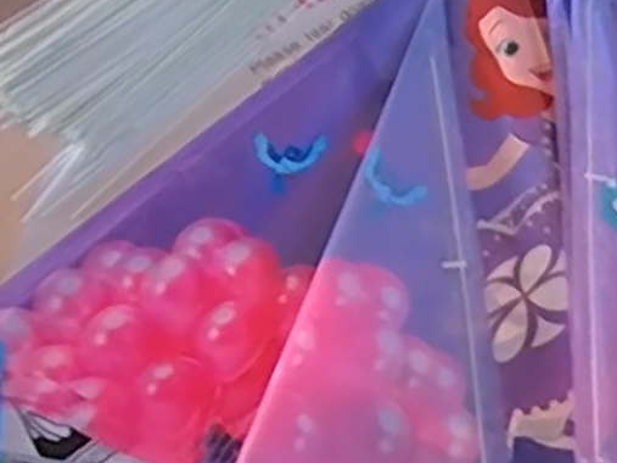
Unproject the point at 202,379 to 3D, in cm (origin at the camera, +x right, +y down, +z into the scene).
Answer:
(-6.8, 9.7, 68.6)

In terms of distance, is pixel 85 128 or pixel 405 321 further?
pixel 85 128

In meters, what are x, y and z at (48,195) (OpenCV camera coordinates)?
(-0.194, -0.029, 0.776)

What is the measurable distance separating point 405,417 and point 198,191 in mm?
228

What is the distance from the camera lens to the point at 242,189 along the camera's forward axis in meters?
0.73

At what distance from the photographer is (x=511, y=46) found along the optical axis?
28.63 inches

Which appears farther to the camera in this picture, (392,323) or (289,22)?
(289,22)

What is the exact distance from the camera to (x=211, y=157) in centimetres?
74.1

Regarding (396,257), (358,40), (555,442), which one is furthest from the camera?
(358,40)

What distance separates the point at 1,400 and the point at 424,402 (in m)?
0.29

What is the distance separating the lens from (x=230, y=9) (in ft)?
2.67

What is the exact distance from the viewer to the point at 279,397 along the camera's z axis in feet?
2.15

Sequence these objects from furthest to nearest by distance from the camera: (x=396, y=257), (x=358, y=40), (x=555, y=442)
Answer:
1. (x=358, y=40)
2. (x=396, y=257)
3. (x=555, y=442)

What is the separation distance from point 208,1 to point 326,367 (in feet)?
1.11

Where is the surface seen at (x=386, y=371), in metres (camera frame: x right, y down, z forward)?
(0.052, 0.091, 0.650)

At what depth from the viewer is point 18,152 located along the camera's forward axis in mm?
795

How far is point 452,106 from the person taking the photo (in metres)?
0.73

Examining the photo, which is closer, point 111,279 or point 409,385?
point 409,385

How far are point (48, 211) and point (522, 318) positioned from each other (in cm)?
36.3

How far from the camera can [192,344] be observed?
2.286ft

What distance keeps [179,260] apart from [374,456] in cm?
20.0

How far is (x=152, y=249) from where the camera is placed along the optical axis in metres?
0.73

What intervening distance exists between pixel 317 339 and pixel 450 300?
93 millimetres
